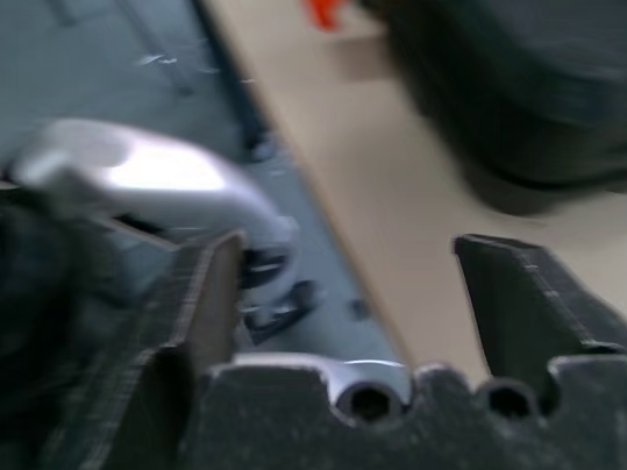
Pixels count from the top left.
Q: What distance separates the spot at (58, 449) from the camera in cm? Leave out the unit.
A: 6.1
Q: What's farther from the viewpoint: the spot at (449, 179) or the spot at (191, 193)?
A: spot at (191, 193)
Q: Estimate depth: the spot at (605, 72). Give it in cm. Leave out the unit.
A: 16.8
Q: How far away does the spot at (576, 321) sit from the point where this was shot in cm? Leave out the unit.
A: 6.5
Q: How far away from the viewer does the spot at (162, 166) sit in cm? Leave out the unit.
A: 41.1
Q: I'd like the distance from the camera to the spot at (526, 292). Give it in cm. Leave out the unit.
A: 7.5
